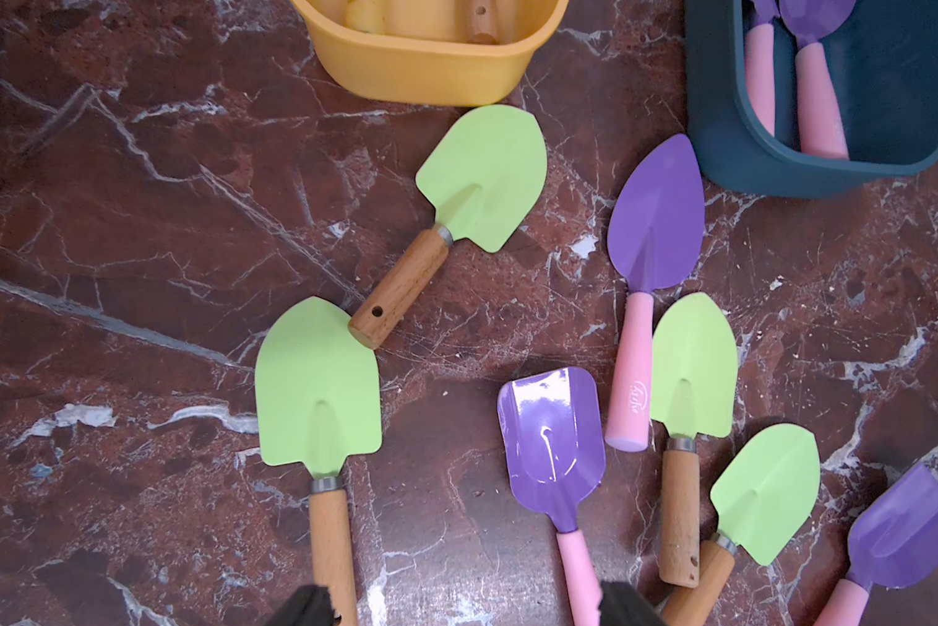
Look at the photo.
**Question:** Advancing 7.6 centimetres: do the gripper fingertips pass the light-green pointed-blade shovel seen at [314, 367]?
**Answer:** no

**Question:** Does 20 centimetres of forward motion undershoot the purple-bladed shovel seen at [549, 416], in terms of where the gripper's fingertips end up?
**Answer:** no

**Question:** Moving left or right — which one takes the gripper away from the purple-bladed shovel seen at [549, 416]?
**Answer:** left

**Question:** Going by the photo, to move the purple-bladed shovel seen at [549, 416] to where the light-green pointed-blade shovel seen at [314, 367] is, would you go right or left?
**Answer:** left

